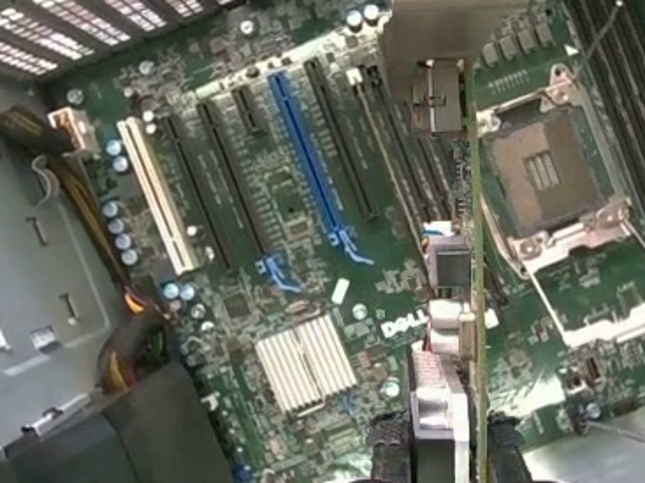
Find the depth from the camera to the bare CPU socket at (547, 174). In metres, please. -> 0.364 m
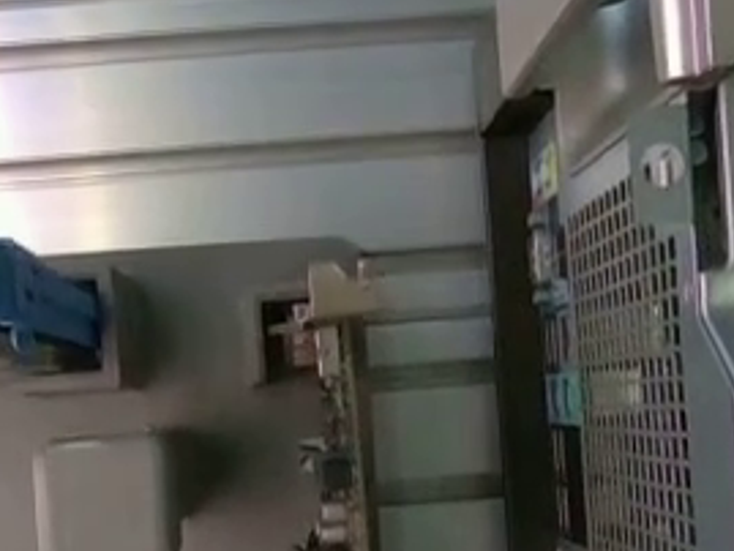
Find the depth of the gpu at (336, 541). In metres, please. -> 0.296 m
